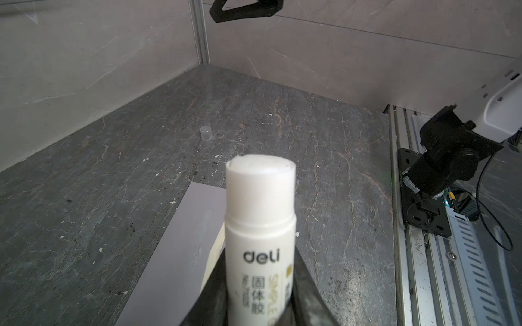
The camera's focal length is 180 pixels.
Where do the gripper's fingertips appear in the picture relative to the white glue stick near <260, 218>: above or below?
Below.
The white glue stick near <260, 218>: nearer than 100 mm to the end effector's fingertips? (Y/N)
Y.
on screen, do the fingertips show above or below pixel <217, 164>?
Below.
